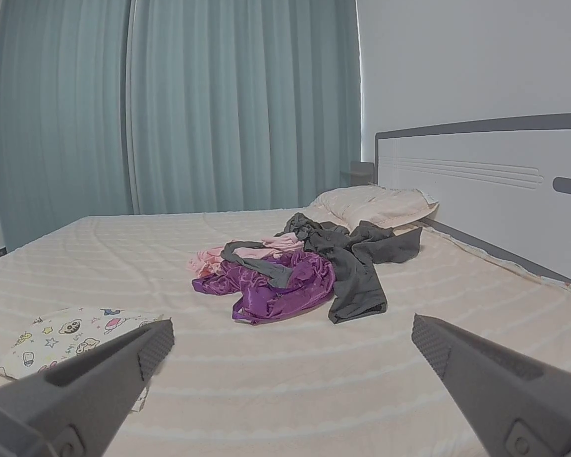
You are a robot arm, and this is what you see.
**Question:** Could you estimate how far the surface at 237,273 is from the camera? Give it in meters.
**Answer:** Roughly 0.69 m.

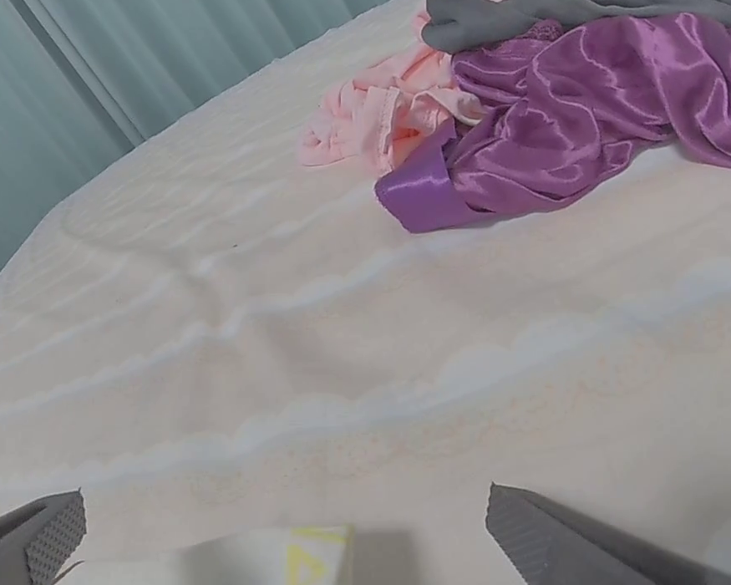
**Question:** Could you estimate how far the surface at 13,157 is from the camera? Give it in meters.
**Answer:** Roughly 1.32 m.

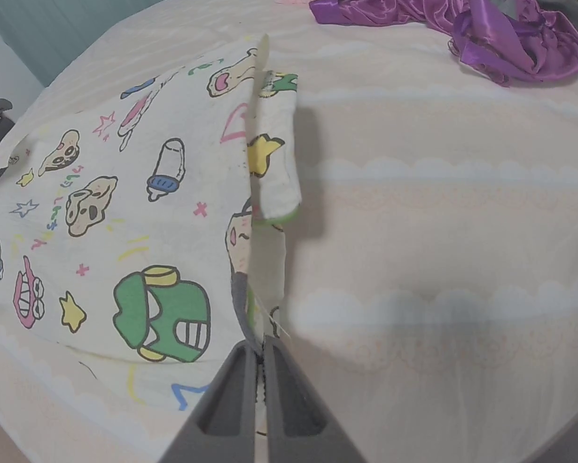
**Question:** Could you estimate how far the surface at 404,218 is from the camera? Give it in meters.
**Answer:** Roughly 0.12 m.

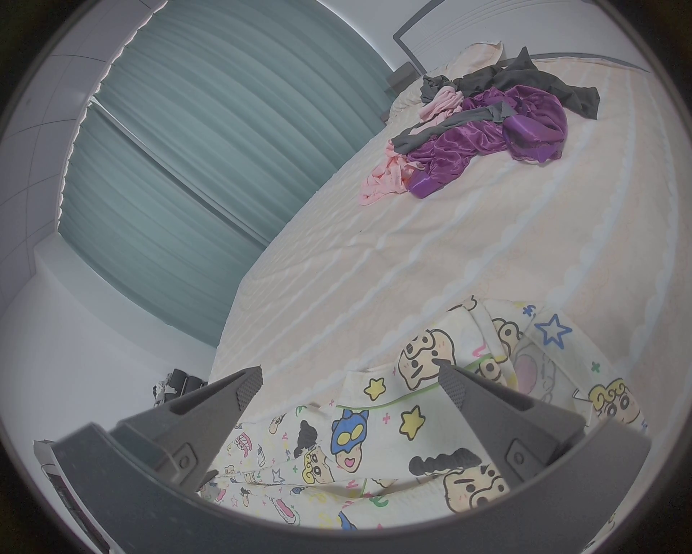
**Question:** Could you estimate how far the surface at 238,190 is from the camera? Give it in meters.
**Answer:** Roughly 1.24 m.

